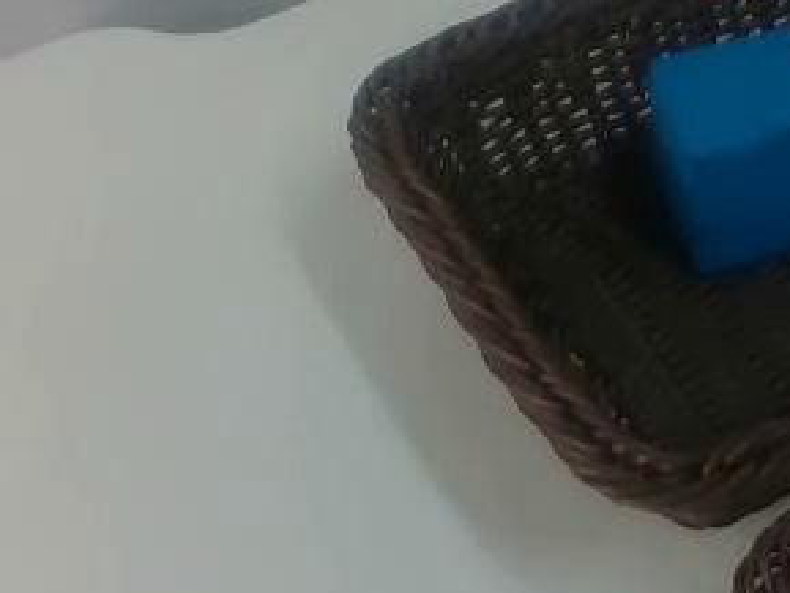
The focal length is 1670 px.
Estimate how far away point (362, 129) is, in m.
0.509
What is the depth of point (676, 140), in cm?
50.7
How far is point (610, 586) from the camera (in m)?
0.499
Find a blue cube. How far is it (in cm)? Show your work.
Position in the image: (750, 110)
Edges: (727, 42), (780, 254)
Apparent size = √((780 - 727)² + (254 - 42)²) = 219 px
Real size ≈ 6.8 cm
Distance from the camera = focal length × real size / apparent size = 1670 × 6.8 / 219 = 51.9 cm
